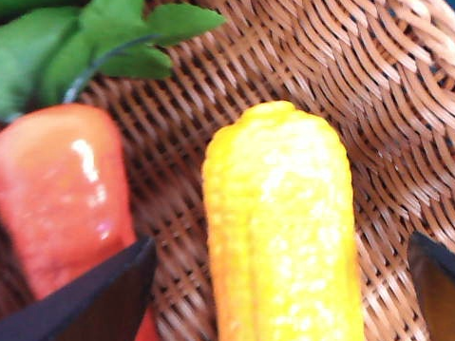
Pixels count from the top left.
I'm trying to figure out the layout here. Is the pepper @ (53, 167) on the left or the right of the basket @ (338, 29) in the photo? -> left
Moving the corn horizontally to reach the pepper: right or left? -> left
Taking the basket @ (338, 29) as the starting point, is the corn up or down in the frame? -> down
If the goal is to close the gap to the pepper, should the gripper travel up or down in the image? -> up
